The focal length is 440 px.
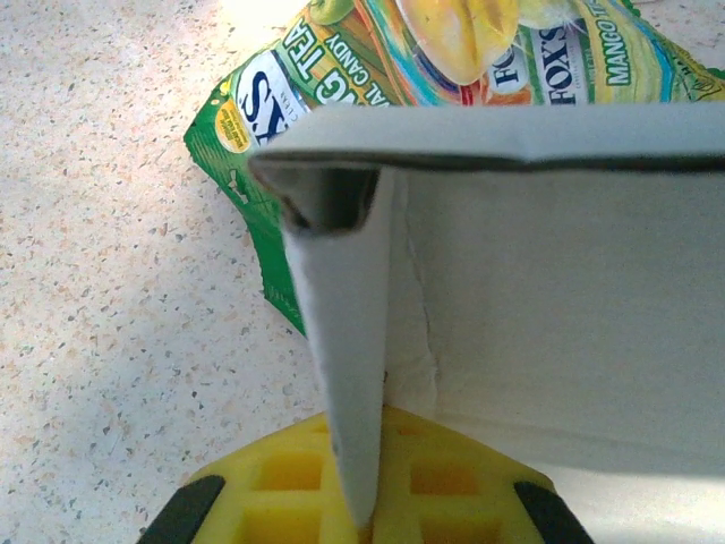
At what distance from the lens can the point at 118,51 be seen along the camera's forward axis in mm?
241

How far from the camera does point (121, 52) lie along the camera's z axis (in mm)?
240

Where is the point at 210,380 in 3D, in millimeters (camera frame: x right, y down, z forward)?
(-55, 39, 159)

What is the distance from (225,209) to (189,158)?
0.036m

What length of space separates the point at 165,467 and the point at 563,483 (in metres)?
0.129

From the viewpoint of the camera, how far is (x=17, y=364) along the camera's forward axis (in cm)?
18.1

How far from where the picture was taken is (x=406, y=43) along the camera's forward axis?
0.136m

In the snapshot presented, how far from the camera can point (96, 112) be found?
8.93 inches

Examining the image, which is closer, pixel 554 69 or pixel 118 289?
pixel 554 69

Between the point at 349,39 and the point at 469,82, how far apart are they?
0.044 meters

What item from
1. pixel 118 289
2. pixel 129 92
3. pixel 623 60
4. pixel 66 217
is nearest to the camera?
pixel 623 60

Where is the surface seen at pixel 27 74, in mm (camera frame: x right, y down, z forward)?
(-194, -114, 253)

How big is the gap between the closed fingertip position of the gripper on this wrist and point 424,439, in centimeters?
2.1

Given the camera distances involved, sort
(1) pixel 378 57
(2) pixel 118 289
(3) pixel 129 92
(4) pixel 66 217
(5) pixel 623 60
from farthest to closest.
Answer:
(3) pixel 129 92, (4) pixel 66 217, (2) pixel 118 289, (1) pixel 378 57, (5) pixel 623 60

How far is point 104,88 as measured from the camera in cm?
23.2

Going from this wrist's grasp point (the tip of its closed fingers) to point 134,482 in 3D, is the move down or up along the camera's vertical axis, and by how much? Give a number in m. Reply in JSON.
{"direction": "down", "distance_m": 0.039}

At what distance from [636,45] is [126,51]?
245 mm

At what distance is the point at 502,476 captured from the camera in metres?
0.064

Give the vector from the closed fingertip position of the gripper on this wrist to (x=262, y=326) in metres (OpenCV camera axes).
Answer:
(-0.038, -0.014, 0.068)

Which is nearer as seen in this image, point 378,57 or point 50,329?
point 378,57

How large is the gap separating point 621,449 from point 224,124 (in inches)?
7.34

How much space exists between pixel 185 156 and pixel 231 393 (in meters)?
0.111

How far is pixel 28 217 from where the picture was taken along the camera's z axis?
21.0 cm

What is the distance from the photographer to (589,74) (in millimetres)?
114

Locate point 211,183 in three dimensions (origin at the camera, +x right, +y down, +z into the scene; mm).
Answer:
(-66, -38, 192)

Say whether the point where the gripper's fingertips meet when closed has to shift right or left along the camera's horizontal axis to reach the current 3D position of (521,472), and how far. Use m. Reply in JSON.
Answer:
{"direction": "right", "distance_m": 0.022}

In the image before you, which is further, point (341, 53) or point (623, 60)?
point (341, 53)
